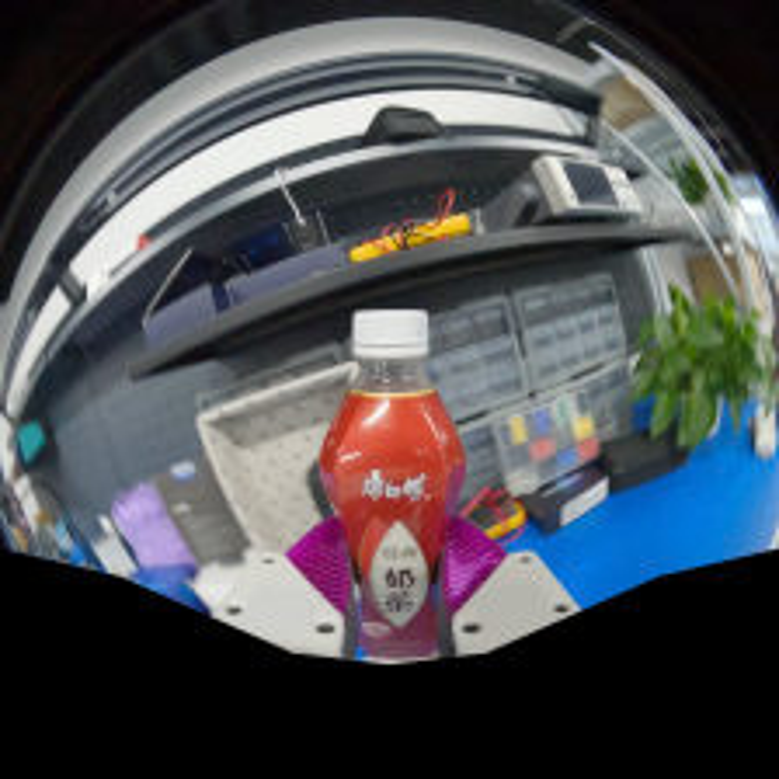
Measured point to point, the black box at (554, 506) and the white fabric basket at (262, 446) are 48.4 cm apart.
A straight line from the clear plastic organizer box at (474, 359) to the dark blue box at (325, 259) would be 28.6 cm long.
